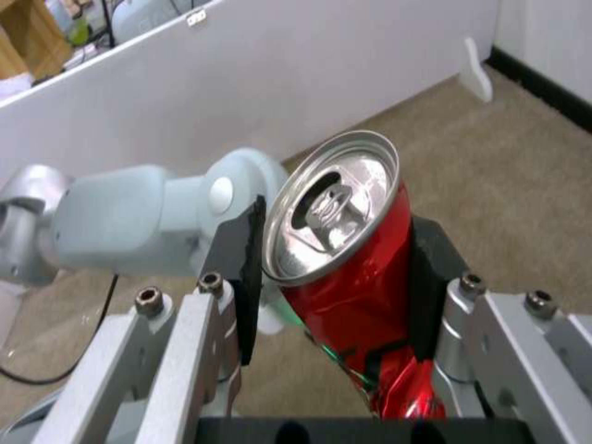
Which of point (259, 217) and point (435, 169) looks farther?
point (435, 169)

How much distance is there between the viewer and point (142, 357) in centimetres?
7.5

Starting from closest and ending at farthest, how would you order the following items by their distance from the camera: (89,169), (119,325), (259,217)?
(119,325)
(259,217)
(89,169)

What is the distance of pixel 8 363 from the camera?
0.837m

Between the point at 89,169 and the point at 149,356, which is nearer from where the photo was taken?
the point at 149,356

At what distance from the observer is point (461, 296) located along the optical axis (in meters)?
0.085

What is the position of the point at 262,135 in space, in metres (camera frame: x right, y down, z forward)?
(-0.106, -0.197, 0.905)

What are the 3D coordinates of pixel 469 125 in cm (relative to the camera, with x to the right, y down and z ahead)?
(50.5, -21.6, 88.4)

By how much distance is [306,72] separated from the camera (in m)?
0.851

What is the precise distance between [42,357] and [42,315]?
0.126 meters

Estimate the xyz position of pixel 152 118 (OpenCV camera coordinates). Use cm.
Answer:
(-38.1, -20.6, 78.6)

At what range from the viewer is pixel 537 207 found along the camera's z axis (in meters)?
0.693

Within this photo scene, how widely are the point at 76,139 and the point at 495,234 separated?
40.63 inches

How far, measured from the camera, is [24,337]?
86.8 centimetres

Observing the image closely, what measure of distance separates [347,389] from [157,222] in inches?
17.87

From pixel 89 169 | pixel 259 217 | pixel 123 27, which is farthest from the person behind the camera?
pixel 123 27

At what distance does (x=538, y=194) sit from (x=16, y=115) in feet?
4.040

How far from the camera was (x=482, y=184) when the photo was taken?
30.12 inches

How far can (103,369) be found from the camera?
0.062 m

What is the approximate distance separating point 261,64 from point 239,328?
2.593ft

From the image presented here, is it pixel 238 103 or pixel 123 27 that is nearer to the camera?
pixel 238 103

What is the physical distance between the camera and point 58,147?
756 mm

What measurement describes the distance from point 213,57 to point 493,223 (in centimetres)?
74.1
